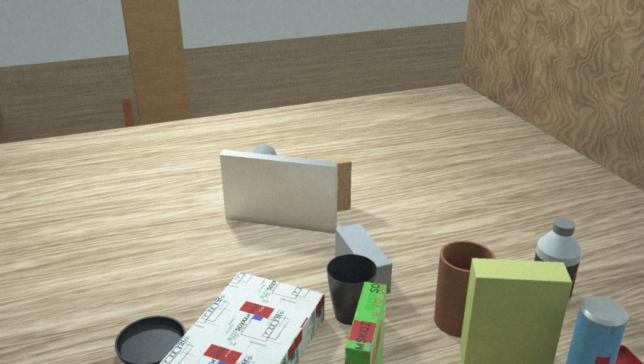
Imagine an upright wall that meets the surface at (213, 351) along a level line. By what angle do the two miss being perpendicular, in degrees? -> 0 deg
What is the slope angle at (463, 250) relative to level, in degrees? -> 90 deg
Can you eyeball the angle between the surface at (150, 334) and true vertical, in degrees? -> 90 deg
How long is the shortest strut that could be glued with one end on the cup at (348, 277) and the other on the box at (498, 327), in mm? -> 130 millimetres
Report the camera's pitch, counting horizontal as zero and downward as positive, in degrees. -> 28 deg
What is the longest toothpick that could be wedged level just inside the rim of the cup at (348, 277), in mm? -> 70 millimetres
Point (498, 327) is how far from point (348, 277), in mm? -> 238 millimetres
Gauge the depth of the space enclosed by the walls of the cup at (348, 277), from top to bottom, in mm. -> 78 millimetres
